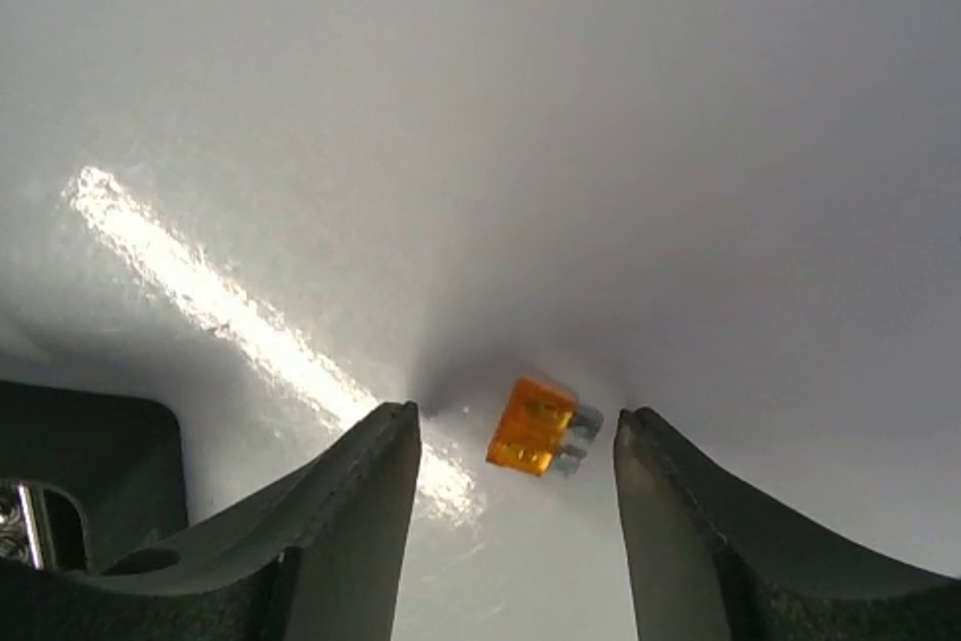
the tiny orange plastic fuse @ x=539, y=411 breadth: 1.2 centimetres.
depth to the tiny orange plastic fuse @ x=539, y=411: 15.1 centimetres.
